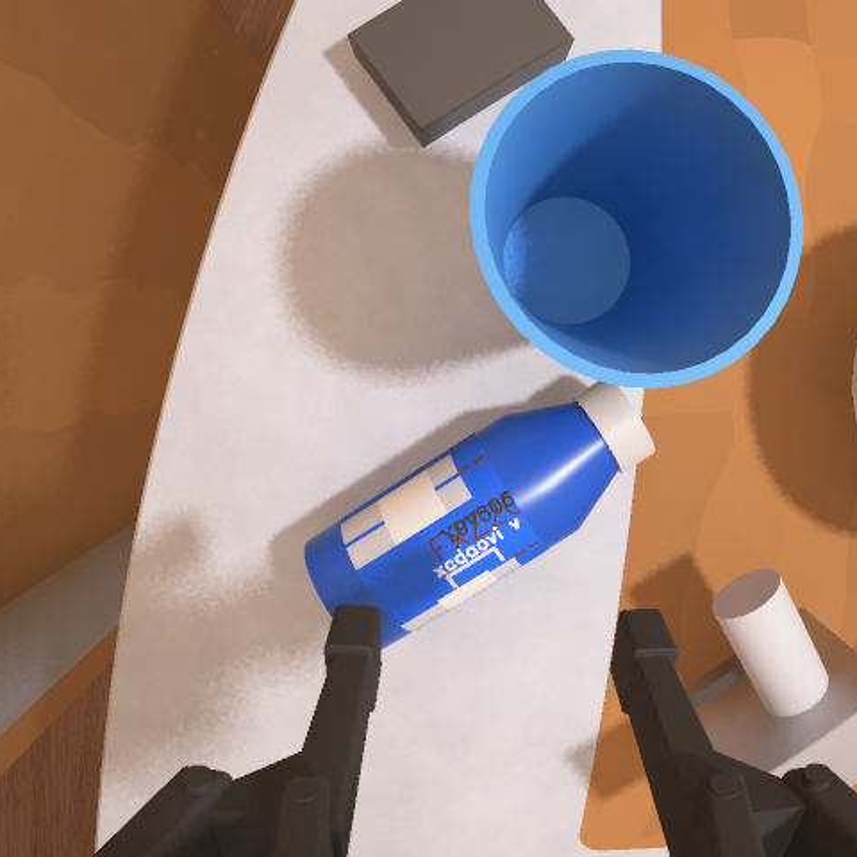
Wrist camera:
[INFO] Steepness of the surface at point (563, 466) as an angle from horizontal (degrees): 24
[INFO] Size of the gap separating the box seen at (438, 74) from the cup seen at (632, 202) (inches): 1.3
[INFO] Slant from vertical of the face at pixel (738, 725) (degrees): 0
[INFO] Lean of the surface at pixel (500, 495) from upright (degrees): 75
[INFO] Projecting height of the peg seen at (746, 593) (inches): 1.9
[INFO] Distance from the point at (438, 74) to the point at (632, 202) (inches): 3.0
